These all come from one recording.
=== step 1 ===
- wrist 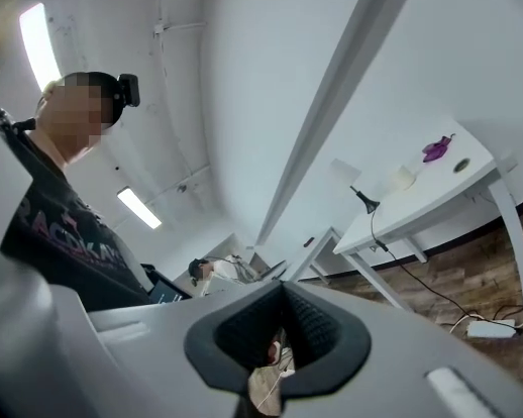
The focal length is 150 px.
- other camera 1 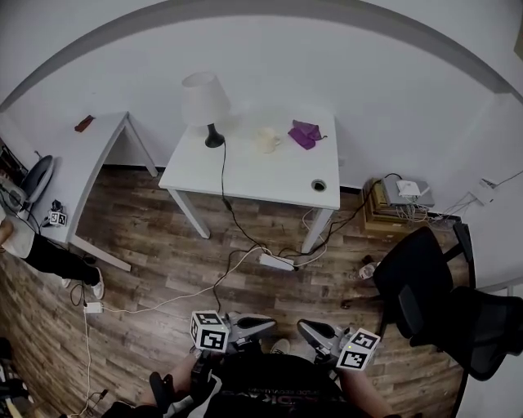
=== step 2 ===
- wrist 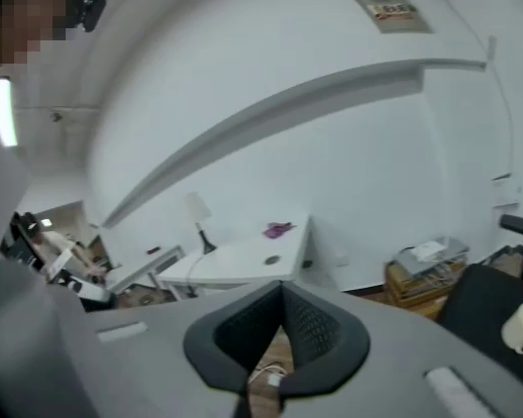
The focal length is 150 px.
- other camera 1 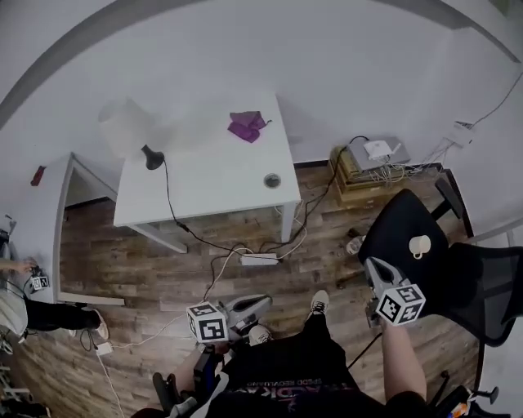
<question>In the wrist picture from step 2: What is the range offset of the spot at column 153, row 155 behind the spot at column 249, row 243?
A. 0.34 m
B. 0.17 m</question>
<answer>A</answer>
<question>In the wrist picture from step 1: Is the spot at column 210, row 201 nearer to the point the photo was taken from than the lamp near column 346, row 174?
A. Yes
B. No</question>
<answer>B</answer>
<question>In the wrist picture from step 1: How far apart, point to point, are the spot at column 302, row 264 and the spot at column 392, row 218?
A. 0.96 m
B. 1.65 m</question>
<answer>A</answer>
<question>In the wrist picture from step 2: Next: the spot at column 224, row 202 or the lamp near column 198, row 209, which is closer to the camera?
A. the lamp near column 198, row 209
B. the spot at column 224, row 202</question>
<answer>A</answer>
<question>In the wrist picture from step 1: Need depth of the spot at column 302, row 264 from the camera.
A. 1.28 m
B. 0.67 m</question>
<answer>A</answer>
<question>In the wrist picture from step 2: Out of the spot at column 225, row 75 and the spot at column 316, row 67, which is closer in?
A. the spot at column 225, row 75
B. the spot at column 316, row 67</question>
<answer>B</answer>
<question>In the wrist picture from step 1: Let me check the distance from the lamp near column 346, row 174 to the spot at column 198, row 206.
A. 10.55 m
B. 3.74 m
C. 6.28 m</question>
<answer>B</answer>
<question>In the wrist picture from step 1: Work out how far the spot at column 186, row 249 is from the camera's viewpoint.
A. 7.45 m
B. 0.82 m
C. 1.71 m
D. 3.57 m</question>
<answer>D</answer>
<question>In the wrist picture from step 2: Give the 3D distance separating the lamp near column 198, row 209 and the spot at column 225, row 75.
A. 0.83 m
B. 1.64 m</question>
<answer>A</answer>
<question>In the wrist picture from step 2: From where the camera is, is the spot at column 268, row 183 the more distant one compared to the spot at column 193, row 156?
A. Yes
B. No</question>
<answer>B</answer>
